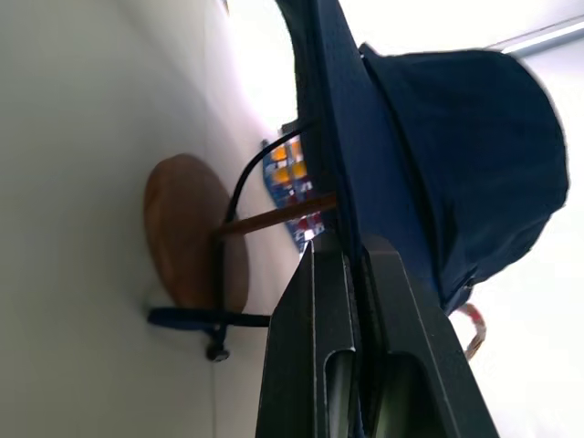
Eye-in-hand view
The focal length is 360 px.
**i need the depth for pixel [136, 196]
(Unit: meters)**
0.180

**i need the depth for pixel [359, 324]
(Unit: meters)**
0.067

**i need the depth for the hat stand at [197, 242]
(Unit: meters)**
0.225

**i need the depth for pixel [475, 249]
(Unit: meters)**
0.207

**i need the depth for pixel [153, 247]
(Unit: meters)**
0.181

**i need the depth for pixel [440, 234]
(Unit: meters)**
0.189

